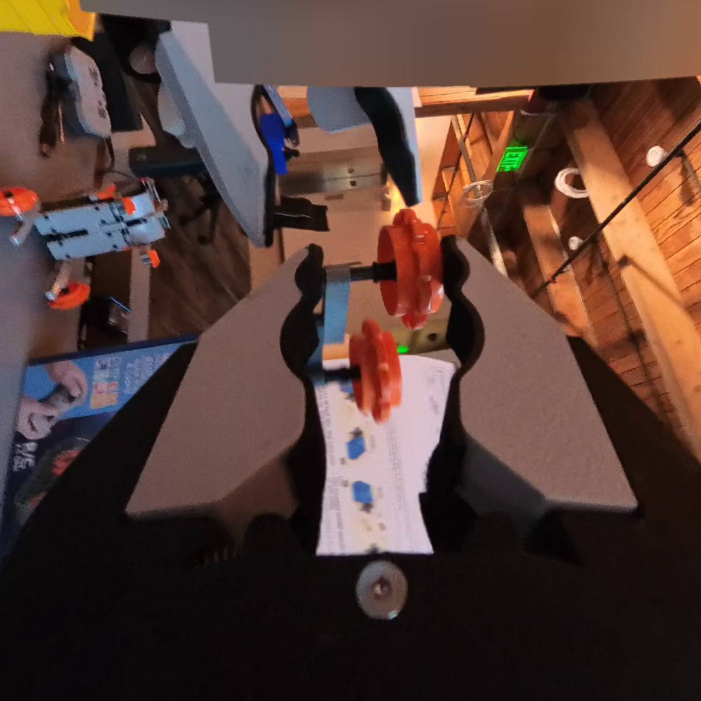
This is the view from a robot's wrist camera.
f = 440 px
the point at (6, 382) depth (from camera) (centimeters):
44.3
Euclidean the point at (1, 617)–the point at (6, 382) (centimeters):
46.9
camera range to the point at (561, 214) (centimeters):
430.4
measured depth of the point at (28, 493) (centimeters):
43.4
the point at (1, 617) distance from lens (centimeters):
6.1
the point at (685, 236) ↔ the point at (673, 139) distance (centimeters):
68.1
